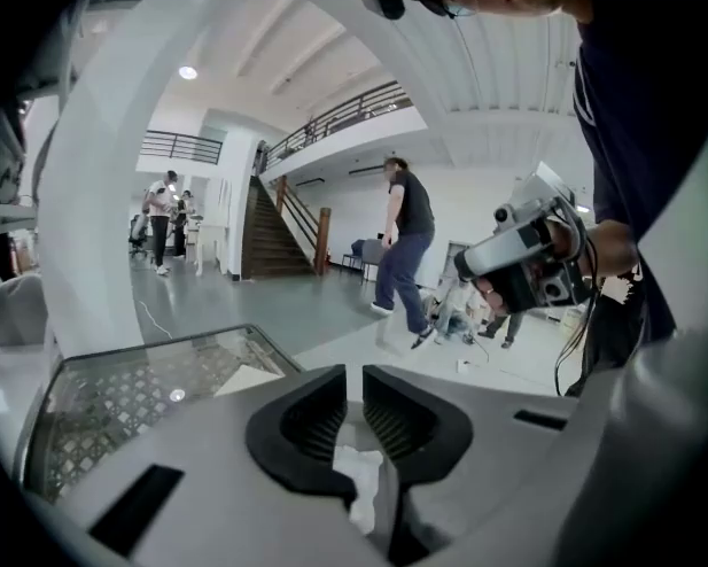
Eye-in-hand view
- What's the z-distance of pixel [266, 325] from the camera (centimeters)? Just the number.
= 124.7
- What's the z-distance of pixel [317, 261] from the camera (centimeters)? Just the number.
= 331.1
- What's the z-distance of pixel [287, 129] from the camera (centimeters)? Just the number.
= 440.3
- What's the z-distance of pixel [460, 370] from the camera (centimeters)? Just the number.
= 135.5
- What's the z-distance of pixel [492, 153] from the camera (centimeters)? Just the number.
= 195.6
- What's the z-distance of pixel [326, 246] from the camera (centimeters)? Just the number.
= 328.6
